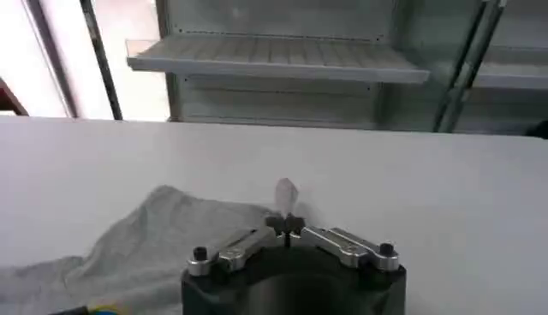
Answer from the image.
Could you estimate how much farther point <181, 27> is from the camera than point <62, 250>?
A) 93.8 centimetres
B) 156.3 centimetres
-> A
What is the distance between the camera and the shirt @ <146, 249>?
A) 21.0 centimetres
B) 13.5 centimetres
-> A
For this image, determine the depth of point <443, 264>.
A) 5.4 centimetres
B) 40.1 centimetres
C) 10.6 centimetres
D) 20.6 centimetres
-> D
